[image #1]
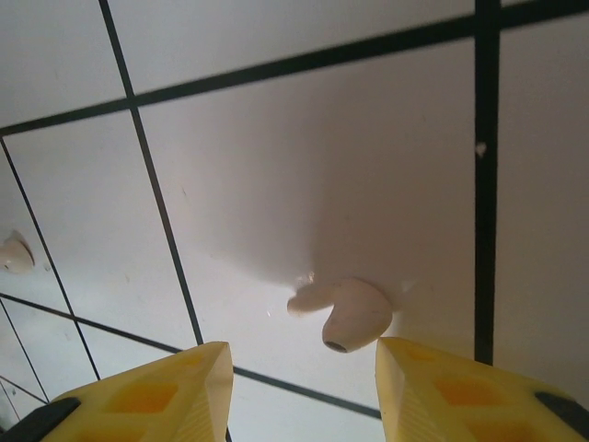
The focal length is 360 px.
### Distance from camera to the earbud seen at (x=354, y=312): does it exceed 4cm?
yep

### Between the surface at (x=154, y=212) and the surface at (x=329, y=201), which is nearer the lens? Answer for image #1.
That's the surface at (x=329, y=201).

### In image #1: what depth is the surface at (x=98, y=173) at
That's 13.7cm.

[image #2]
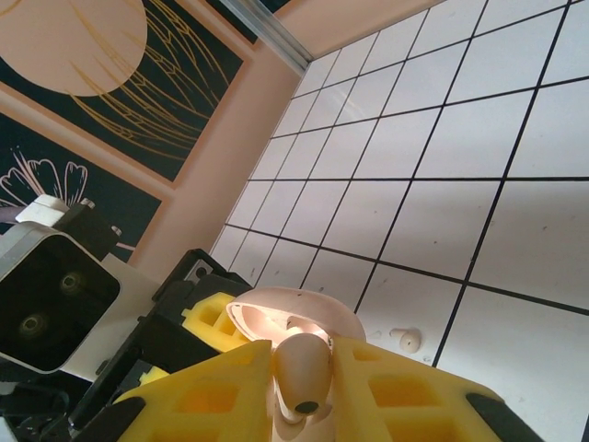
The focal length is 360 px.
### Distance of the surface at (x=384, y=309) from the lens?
About 34.8cm.

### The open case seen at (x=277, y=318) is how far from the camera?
11.1cm.

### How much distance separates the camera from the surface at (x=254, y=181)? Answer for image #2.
Depth: 71.4cm.

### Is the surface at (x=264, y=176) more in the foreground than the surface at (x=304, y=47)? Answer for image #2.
yep

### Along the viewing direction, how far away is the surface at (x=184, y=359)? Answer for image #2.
Around 16.2cm.

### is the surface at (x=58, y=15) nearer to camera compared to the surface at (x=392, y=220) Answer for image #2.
nope

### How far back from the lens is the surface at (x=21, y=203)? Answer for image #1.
The depth is 18.1cm.

